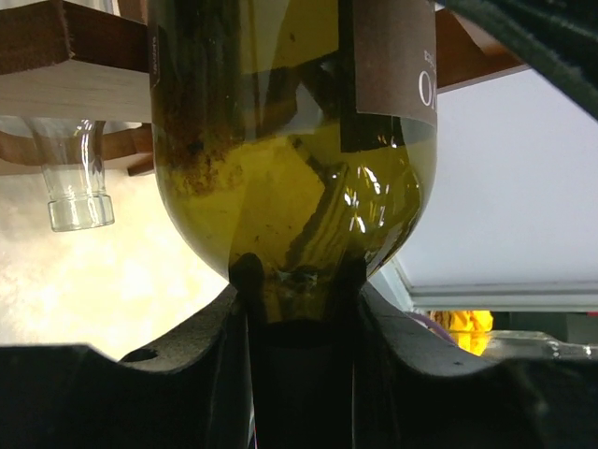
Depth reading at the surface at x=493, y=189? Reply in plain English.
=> The camera is separated from the surface at x=493, y=189 by 50.6 centimeters.
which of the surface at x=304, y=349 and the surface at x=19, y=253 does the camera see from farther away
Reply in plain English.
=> Of the surface at x=304, y=349 and the surface at x=19, y=253, the one sitting further away is the surface at x=19, y=253.
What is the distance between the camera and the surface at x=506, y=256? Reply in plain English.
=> The surface at x=506, y=256 lies at roughly 58.1 centimeters from the camera.
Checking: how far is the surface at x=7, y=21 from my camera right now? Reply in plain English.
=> Relative to the camera, the surface at x=7, y=21 sits at a depth of 8.8 centimeters.
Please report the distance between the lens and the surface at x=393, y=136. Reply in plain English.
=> The surface at x=393, y=136 sits 9.0 centimeters from the camera.
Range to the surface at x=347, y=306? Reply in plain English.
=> The range from the camera to the surface at x=347, y=306 is 10.5 centimeters.
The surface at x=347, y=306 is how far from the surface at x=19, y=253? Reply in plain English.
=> The surface at x=347, y=306 lies at a distance from the surface at x=19, y=253 of about 19.3 centimeters.
